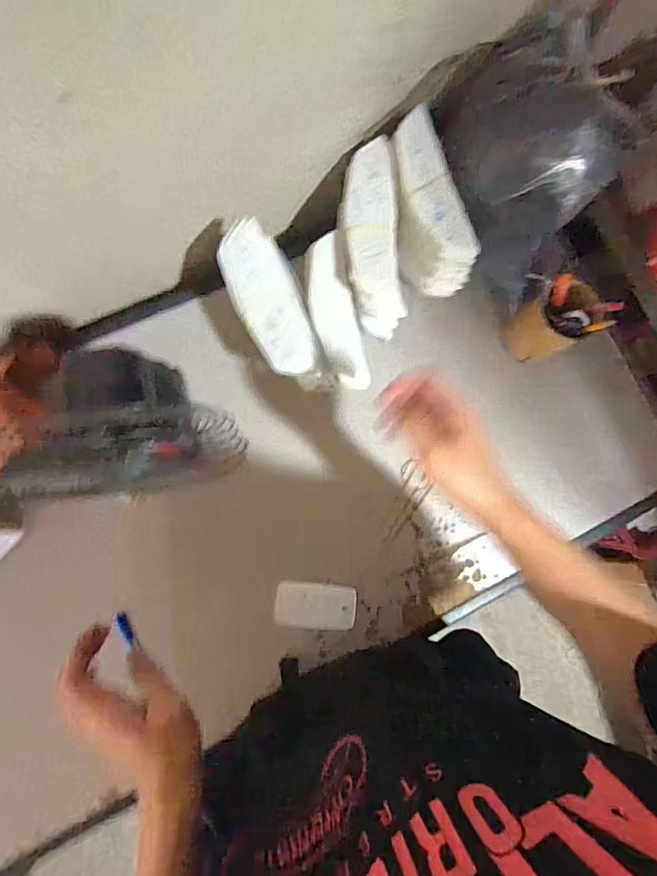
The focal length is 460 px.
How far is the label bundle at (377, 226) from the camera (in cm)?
57.0
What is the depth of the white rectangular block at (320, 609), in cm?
60.5
